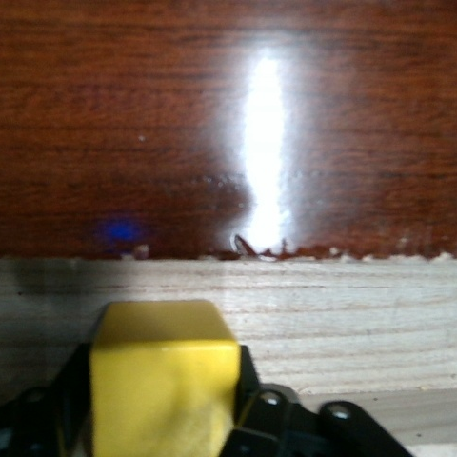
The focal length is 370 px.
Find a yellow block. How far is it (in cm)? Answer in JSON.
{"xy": [166, 356], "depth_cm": 12.3}
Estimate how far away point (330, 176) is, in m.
0.08
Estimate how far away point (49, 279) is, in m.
0.16
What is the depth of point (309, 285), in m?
0.18
